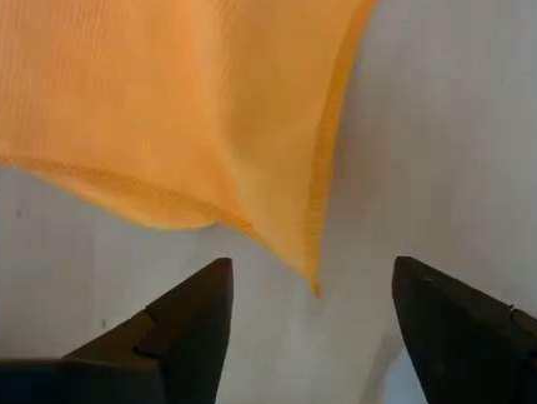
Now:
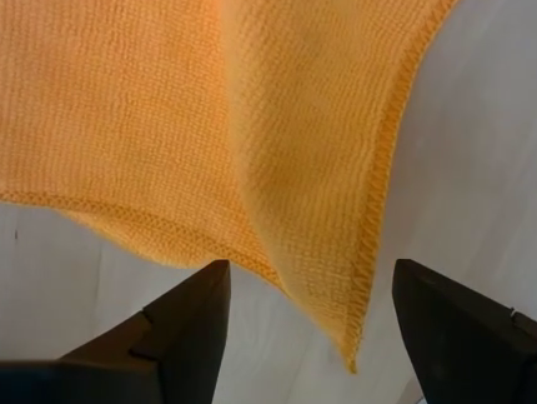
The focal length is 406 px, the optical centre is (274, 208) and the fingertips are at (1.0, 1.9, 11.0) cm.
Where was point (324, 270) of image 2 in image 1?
[286, 208]
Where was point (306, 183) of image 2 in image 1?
[270, 135]
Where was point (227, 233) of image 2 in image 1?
[208, 191]
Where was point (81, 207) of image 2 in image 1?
[77, 172]
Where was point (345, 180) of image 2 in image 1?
[301, 130]
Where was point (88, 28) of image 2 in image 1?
[81, 16]
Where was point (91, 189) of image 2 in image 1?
[85, 156]
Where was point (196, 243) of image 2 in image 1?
[181, 203]
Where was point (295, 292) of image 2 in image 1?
[266, 227]
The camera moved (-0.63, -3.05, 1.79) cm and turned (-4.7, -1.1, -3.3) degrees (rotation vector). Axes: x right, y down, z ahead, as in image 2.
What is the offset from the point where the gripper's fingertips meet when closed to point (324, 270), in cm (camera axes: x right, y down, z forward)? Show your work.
Match in image 1: (286, 208)
Lens distortion: small
Without the rotation = (286, 208) rotated by (4.7, 1.1, 3.3) degrees = (295, 176)
Parallax in y = 176 - 270 = -94 px
Pixels from centre = 176 - 208 = -32 px
Depth = (focal length * move down - pixels from centre * move ahead) / parallax = (406 * (-3.05) - (-32) * 1.79) / (-94) = (-1238.3 - (-57.28)) / (-94) = -1181.02 / (-94) = 12.6 cm
Right of the camera = (x - centre x) * depth / focal length = (324 - 274) * 12.6 / 406 = 1.6 cm
Down from the camera = (y - centre y) * depth / focal length = (270 - 208) * 12.6 / 406 = 1.9 cm
Offset = (right, down, depth) - fingertips = (1.6, 1.9, 12.6) - (1.0, 1.9, 11.0) = (0.6, 0.0, 1.6) cm
Between the fingers? no
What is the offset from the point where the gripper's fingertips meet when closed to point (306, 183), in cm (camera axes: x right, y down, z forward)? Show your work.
Match in image 1: (270, 135)
Lens distortion: small
Without the rotation = (270, 135) rotated by (4.7, 1.1, 3.3) degrees = (283, 100)
Parallax in y = 100 - 183 = -83 px
Pixels from centre = 100 - 208 = -108 px
Depth = (focal length * move down - pixels from centre * move ahead) / parallax = (406 * (-3.05) - (-108) * 1.79) / (-83) = (-1238.3 - (-193.32)) / (-83) = -1044.98 / (-83) = 12.6 cm
Right of the camera = (x - centre x) * depth / focal length = (306 - 274) * 12.6 / 406 = 1.0 cm
Down from the camera = (y - centre y) * depth / focal length = (183 - 208) * 12.6 / 406 = -0.8 cm
Offset = (right, down, depth) - fingertips = (1.0, -0.8, 12.6) - (1.0, 1.9, 11.0) = (0.0, -2.7, 1.6) cm
Between the fingers? no
